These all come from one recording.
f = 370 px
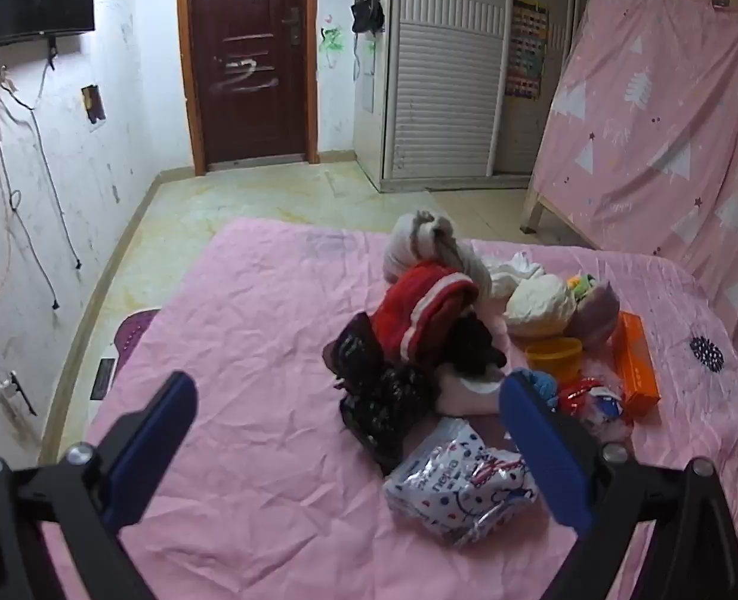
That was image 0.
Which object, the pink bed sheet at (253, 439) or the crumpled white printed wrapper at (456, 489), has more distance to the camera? Measured from the camera, the farther of the pink bed sheet at (253, 439) and the crumpled white printed wrapper at (456, 489) is the pink bed sheet.
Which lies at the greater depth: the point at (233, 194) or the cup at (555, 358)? Comparing the cup at (555, 358) and the point at (233, 194), the more distant object is the point at (233, 194).
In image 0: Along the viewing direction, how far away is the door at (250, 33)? The depth of the door at (250, 33) is 181.5 centimeters.
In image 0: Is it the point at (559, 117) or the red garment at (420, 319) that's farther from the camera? Of the point at (559, 117) and the red garment at (420, 319), the one farther from the camera is the point at (559, 117).
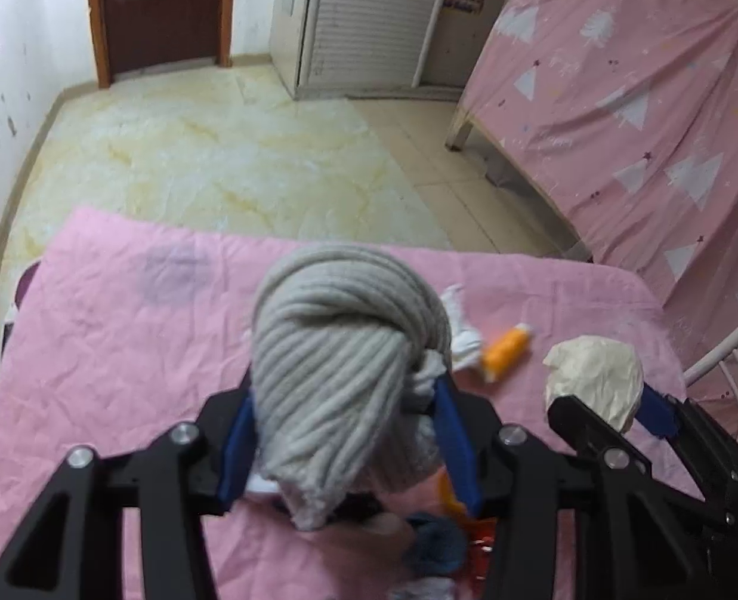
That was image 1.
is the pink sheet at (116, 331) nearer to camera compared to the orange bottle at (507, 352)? Yep.
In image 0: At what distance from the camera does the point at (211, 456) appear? The depth at the point at (211, 456) is 18.0 centimeters.
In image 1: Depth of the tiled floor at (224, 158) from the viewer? Seen from the camera, the tiled floor at (224, 158) lies at a depth of 140.7 centimeters.
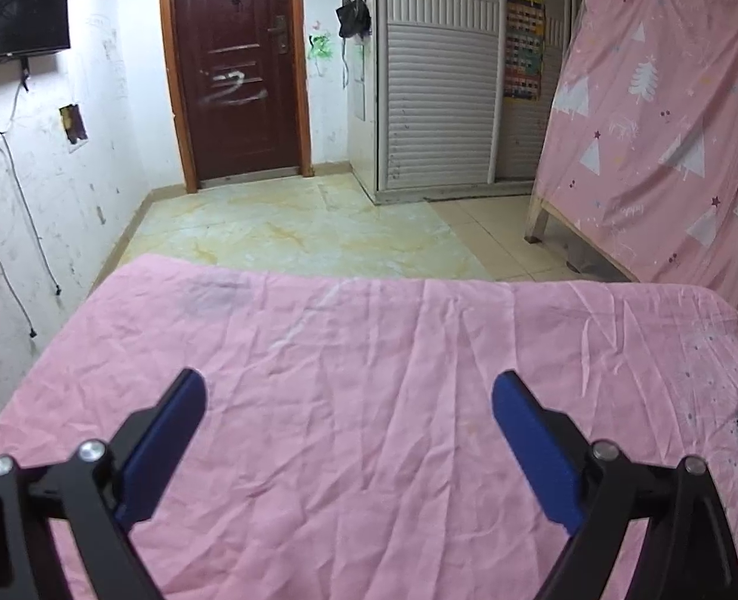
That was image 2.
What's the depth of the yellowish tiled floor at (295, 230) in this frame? The distance from the camera to the yellowish tiled floor at (295, 230) comes out to 185.5 centimeters.
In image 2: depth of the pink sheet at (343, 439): The range from the camera to the pink sheet at (343, 439) is 16.5 centimeters.
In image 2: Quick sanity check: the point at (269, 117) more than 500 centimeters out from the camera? Nope.
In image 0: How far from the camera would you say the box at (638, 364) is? The depth at the box at (638, 364) is 21.9 centimeters.
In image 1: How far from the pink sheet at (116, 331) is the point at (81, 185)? Straight-line distance, the point at (81, 185) to the pink sheet at (116, 331): 152.4 centimeters.
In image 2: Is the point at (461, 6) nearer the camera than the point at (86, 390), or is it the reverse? Comparing how far the point at (461, 6) and the point at (86, 390) are from the camera, the nearer is the point at (86, 390).
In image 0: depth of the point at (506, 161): Relative to the camera, the point at (506, 161) sits at a depth of 228.5 centimeters.
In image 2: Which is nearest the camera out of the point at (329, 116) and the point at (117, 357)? The point at (329, 116) and the point at (117, 357) differ in depth, and the closer of them is the point at (117, 357).
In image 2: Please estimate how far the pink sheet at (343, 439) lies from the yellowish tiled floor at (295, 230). The pink sheet at (343, 439) and the yellowish tiled floor at (295, 230) are 178.1 centimeters apart.
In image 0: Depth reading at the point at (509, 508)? The camera is separated from the point at (509, 508) by 14.5 centimeters.
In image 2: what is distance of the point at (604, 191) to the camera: From the lens, the point at (604, 191) is about 123.8 centimeters away.
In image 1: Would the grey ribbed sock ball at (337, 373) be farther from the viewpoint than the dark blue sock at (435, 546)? Nope.
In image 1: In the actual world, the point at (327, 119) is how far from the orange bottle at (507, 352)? The direct distance between the point at (327, 119) and the orange bottle at (507, 352) works out to 180.1 centimeters.
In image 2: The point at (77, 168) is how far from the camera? Measured from the camera, the point at (77, 168) is 119.4 centimeters away.
